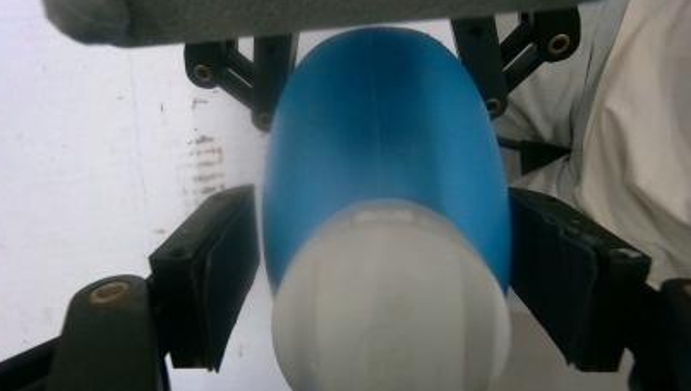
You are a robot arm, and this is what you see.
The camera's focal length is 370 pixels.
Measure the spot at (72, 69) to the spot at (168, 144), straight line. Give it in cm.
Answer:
11.1 cm
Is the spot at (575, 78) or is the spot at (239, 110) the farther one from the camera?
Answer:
the spot at (575, 78)
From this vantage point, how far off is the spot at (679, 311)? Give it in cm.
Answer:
7.4 cm
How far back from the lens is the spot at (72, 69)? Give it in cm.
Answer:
33.4 cm
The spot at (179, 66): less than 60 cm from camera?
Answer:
yes
